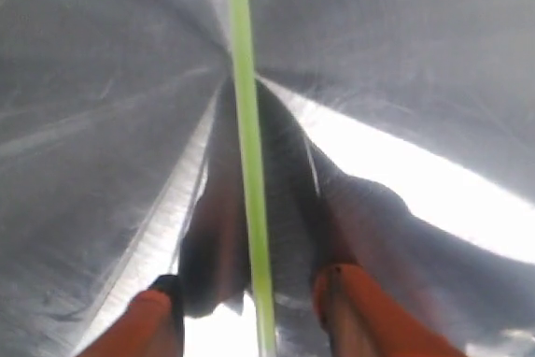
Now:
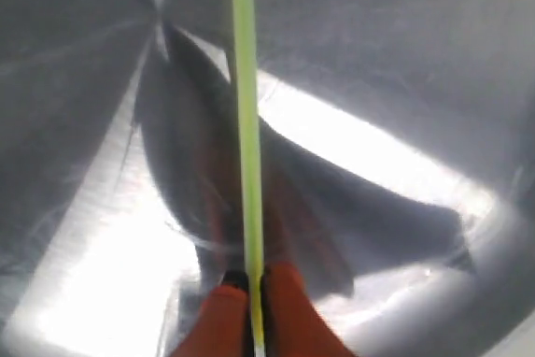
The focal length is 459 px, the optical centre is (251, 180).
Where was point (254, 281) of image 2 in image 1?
on the gripper
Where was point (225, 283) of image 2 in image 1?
on the gripper
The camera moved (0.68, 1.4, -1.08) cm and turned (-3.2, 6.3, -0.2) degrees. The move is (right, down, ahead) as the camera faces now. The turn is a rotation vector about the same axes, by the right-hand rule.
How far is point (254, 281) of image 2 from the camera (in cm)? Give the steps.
Same point in image 1: it moves with the camera, so can't triangulate
Depth ≈ 10.8 cm
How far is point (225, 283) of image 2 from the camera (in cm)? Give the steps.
Same point in image 1: it moves with the camera, so can't triangulate
Depth ≈ 10.5 cm
